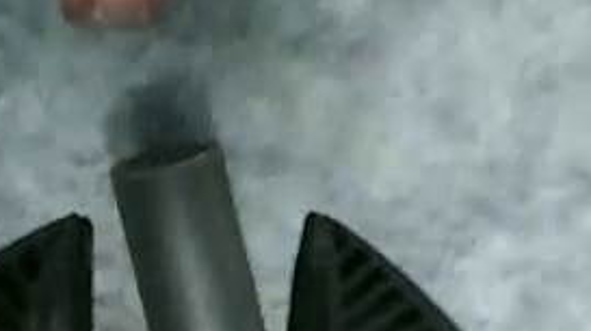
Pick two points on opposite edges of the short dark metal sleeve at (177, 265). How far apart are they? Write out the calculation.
Physical span ≈ 1.6 cm
Edge pixels: (134, 276), (245, 248)
Span in the image = sqrt((245 - 134)^2 + (276 - 248)^2) = 114 px
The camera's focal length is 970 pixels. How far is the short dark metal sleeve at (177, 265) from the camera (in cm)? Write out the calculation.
Depth = focal length * physical span / span in the image = 970 * 1.6 / 114 = 13.6 cm
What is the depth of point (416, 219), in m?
0.159
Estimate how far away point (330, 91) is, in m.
0.157
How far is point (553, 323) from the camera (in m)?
0.161
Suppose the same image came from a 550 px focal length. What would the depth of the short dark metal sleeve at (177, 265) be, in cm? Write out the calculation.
Depth = focal length * physical span / span in the image = 550 * 1.6 / 114 = 7.7 cm
